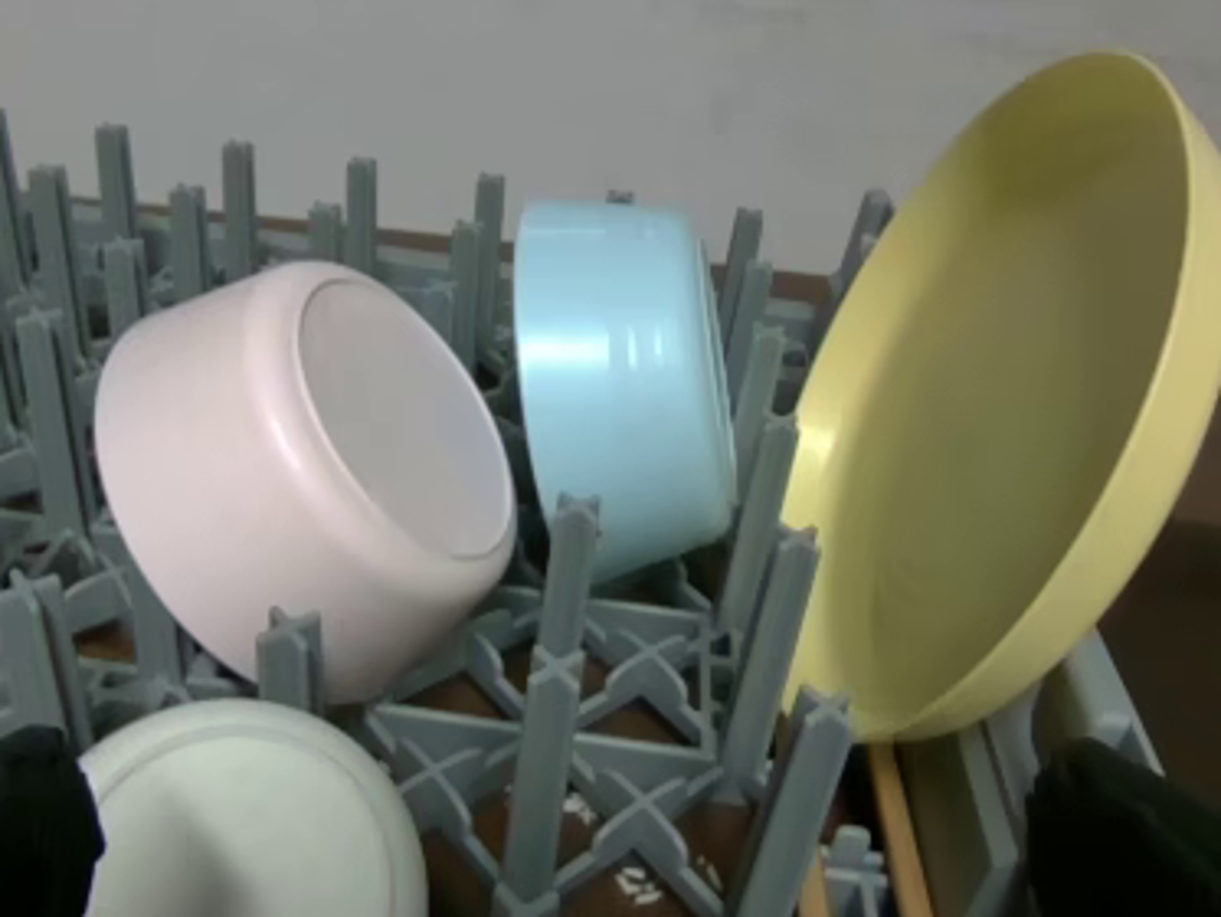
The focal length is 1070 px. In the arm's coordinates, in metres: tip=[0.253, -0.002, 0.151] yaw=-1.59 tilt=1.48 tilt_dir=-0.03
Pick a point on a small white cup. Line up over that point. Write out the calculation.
Small white cup: pixel (302, 463)
Going straight down, the gripper lands: below the image
Error right in the image: about -0.049 m
Error up in the image: about 0.129 m
Image right, in the arm's axes = (cos(yaw), sin(yaw)) = (cos(-1.59), sin(-1.59)) = (-0.019, -1.000)
Image up, in the arm's axes = (-sin(yaw), cos(yaw)) = (1.000, -0.019)
Move = error right * image right + error up * image up = -0.049 * (-0.019, -1.000) + 0.129 * (1.000, -0.019) = (0.130, 0.047) m
New position = tip + move = (0.253, -0.002) + (0.130, 0.047) = (0.383, 0.045) m
Distance to move = sqrt(0.130^2 + 0.047^2) = 0.138 m
Lined up already (within 0.02 m)? 0.138 >= 0.02, so no
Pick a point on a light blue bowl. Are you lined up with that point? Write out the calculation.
Light blue bowl: pixel (623, 371)
Going straight down, the gripper lands: below the image
Error right in the image: about 0.023 m
Error up in the image: about 0.179 m
Image right, in the arm's axes = (cos(yaw), sin(yaw)) = (cos(-1.59), sin(-1.59)) = (-0.019, -1.000)
Image up, in the arm's axes = (-sin(yaw), cos(yaw)) = (1.000, -0.019)
Move = error right * image right + error up * image up = 0.023 * (-0.019, -1.000) + 0.179 * (1.000, -0.019) = (0.179, -0.026) m
New position = tip + move = (0.253, -0.002) + (0.179, -0.026) = (0.432, -0.028) m
Distance to move = sqrt(0.179^2 + (-0.026)^2) = 0.181 m
Lined up (within 0.02 m)? 0.181 >= 0.02, so no
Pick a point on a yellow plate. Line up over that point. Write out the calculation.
Yellow plate: pixel (1016, 378)
Going straight down, the gripper lands: below the image
Error right in the image: about 0.127 m
Error up in the image: about 0.181 m
Image right, in the arm's axes = (cos(yaw), sin(yaw)) = (cos(-1.59), sin(-1.59)) = (-0.019, -1.000)
Image up, in the arm's axes = (-sin(yaw), cos(yaw)) = (1.000, -0.019)
Move = error right * image right + error up * image up = 0.127 * (-0.019, -1.000) + 0.181 * (1.000, -0.019) = (0.179, -0.130) m
New position = tip + move = (0.253, -0.002) + (0.179, -0.130) = (0.432, -0.132) m
Distance to move = sqrt(0.179^2 + (-0.130)^2) = 0.221 m
Lined up already (within 0.02 m)? 0.221 >= 0.02, so no
